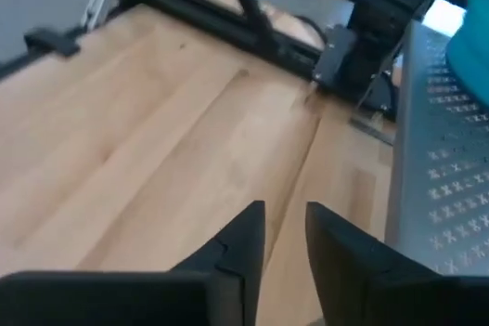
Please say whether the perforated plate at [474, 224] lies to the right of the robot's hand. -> yep
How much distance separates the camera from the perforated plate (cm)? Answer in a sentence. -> That's 16.1 cm.
